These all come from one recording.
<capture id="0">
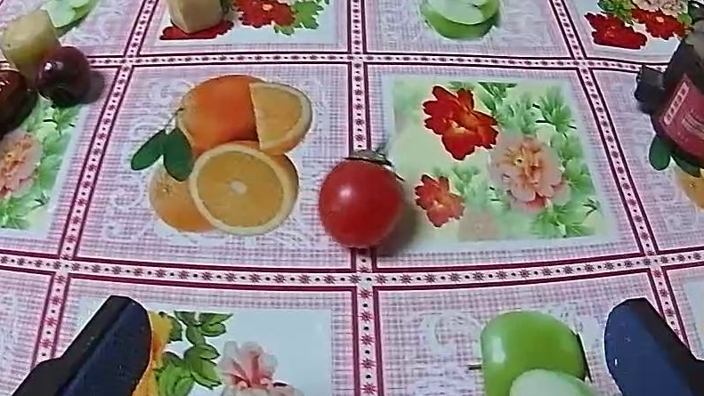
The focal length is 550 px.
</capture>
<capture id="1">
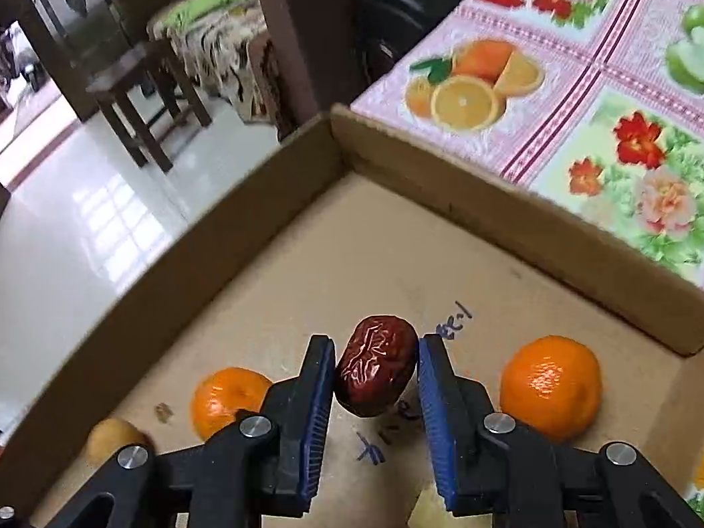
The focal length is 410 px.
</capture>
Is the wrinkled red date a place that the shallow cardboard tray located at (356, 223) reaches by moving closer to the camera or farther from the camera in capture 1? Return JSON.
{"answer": "closer"}
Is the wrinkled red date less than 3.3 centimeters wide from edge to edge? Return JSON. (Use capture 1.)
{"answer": true}
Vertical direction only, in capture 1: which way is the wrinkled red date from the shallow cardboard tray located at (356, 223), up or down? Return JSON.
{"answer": "down"}
